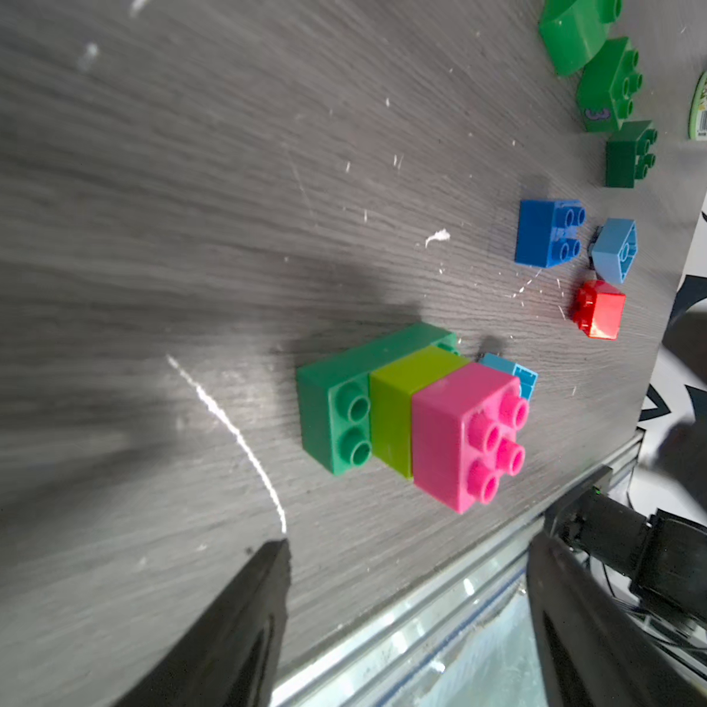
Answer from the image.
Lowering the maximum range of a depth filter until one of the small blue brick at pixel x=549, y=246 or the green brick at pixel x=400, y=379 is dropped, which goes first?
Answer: the small blue brick
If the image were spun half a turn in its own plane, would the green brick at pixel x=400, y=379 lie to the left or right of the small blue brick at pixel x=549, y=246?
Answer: right
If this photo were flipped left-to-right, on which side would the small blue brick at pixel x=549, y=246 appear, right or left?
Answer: left
